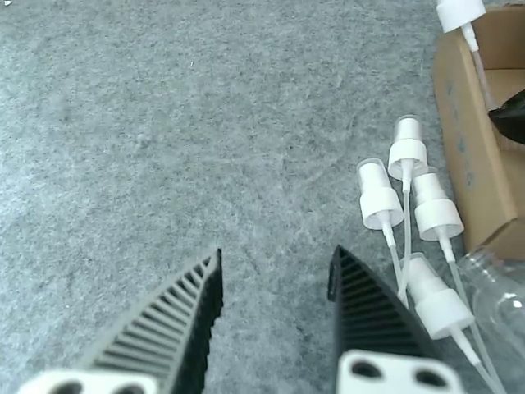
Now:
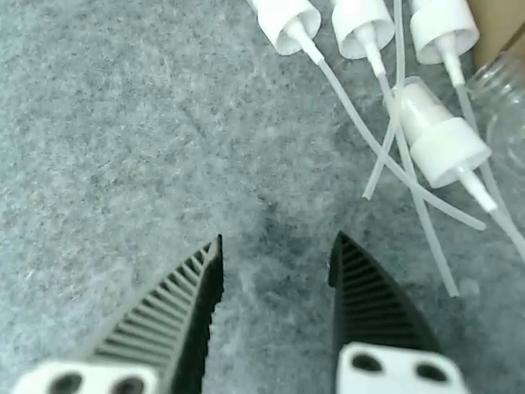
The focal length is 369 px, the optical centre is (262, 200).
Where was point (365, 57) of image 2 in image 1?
[382, 230]
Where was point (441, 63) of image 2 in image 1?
[438, 242]
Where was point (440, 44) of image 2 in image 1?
[437, 230]
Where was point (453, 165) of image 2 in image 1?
[447, 325]
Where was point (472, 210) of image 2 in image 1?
[462, 360]
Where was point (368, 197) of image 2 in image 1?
hidden
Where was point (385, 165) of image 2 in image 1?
hidden
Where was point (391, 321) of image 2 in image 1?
on the gripper
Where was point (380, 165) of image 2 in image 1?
hidden
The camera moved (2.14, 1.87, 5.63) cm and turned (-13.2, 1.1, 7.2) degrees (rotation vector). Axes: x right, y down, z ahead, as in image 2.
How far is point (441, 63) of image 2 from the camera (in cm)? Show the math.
Same point in image 1: (438, 242)
Lens distortion: small
Without the rotation = (438, 242) rotated by (13.2, -1.1, -7.2) degrees = (429, 135)
Disparity in y = 135 - 63 = 72 px
Pixels from centre = 135 - 200 = -65 px
Depth = (focal length * move down - pixels from centre * move ahead) / disparity = (369 * 1.87 - (-65) * 5.63) / 72 = (690.03 - (-365.95)) / 72 = 1055.98 / 72 = 14.7 cm
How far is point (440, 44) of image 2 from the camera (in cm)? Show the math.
Same point in image 1: (437, 230)
Lens distortion: small
Without the rotation = (437, 230) rotated by (13.2, -1.1, -7.2) degrees = (428, 123)
Disparity in y = 123 - 44 = 79 px
Pixels from centre = 123 - 200 = -77 px
Depth = (focal length * move down - pixels from centre * move ahead) / disparity = (369 * 1.87 - (-77) * 5.63) / 79 = (690.03 - (-433.51)) / 79 = 1123.54 / 79 = 14.2 cm
